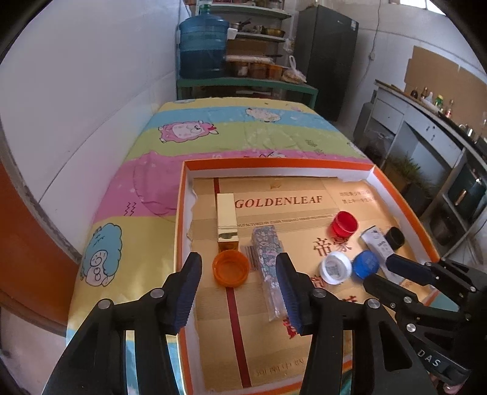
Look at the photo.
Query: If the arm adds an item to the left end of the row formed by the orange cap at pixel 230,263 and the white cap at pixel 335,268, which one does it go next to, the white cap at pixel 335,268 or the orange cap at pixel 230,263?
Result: the orange cap
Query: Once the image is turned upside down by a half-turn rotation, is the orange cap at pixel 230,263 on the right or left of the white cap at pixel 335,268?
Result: right
